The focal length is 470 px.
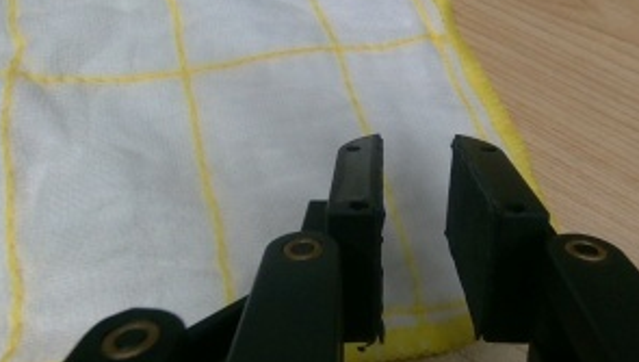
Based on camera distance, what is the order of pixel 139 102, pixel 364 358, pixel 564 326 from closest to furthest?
pixel 564 326 < pixel 364 358 < pixel 139 102

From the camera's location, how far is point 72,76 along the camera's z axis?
0.144m

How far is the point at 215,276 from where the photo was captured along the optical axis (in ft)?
0.407

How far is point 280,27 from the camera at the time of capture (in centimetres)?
15.6

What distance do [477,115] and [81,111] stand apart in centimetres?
11.8

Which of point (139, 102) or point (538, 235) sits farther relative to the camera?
point (139, 102)

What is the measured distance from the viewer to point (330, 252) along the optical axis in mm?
70

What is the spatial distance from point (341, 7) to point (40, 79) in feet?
0.311

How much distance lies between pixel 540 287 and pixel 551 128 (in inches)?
3.61

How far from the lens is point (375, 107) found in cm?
14.6

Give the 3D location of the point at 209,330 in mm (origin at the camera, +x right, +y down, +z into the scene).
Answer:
(-15, 20, 67)

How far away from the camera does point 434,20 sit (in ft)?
0.529

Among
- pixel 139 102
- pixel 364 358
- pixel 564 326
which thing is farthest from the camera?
pixel 139 102

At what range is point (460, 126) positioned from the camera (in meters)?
0.145

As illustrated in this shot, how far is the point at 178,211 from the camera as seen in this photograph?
0.426 ft

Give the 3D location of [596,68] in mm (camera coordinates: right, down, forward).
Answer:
(99, -40, 157)

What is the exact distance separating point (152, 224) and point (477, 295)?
0.086 meters

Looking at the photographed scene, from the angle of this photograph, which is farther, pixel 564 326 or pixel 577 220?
pixel 577 220

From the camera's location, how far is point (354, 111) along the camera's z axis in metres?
0.145

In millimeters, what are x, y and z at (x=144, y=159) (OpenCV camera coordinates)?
(-47, -6, 134)

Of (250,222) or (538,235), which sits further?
(250,222)

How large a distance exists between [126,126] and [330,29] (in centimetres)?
7.0

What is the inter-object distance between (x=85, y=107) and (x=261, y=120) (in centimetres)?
4.9
